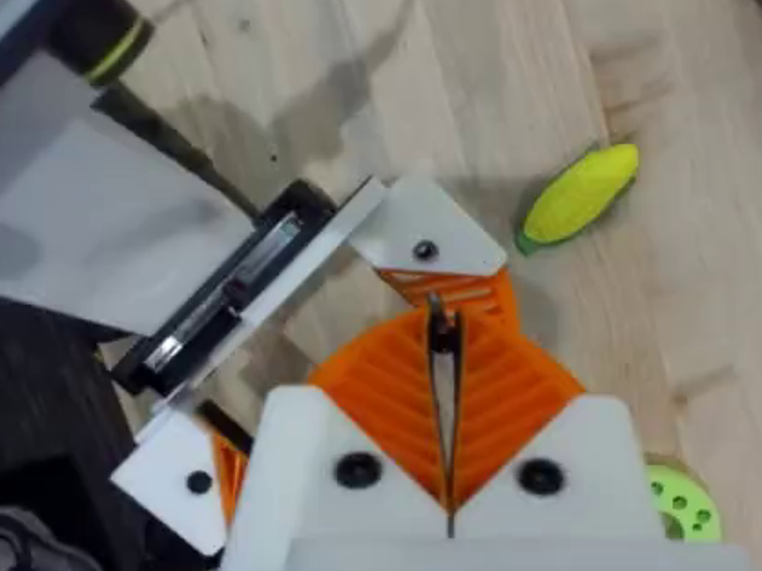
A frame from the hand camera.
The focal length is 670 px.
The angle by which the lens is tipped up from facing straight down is 8°.
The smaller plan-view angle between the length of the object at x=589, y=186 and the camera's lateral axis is 45°.
